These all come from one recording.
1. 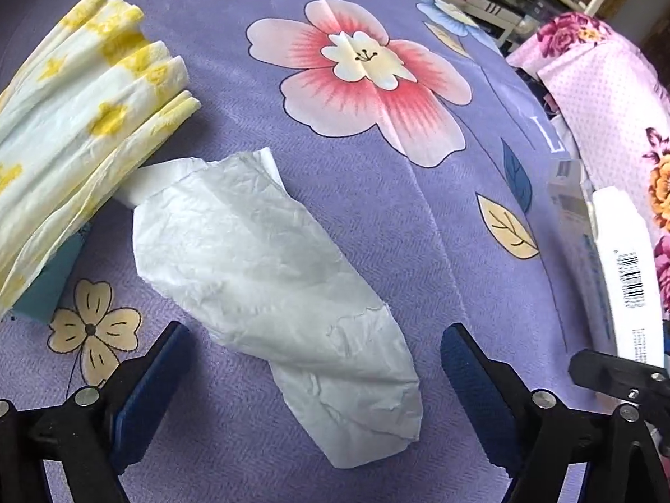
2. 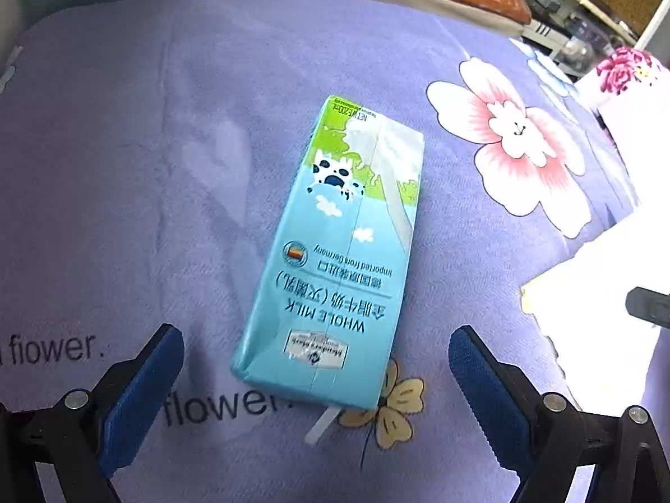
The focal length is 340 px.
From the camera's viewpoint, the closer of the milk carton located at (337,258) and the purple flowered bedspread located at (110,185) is the milk carton.
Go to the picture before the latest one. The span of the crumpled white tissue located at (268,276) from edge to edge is 48 mm.
